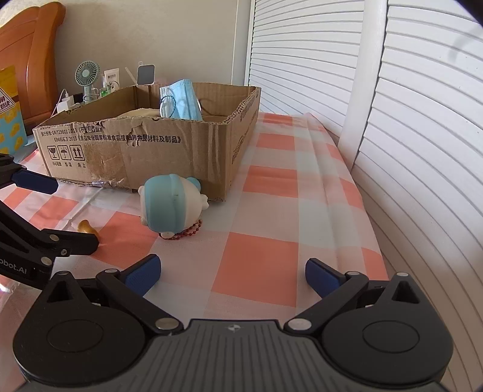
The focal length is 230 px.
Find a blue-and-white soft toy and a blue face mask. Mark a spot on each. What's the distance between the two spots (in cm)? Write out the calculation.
Blue-and-white soft toy: pixel (172, 207), depth ~ 15.2 cm
Blue face mask: pixel (180, 102), depth ~ 29.1 cm
Offset in the image plane ~ 15.2 cm
Depth offset = 29.1 - 15.2 = 13.9 cm
Total distance = sqrt(offset in the image plane**2 + depth offset**2) = sqrt(15.2**2 + 13.9**2) = 20.6 cm
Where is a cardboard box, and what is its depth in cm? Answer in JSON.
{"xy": [151, 144], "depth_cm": 17.5}
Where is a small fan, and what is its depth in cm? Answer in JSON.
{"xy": [85, 75], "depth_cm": 60.3}
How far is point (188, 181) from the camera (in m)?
0.167
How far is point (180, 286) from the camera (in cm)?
13.8
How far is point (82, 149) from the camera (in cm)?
19.0
